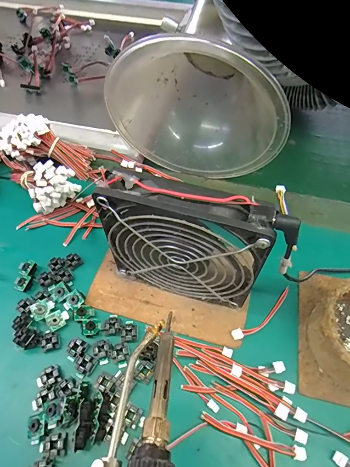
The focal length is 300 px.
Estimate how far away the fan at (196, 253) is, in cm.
23.8
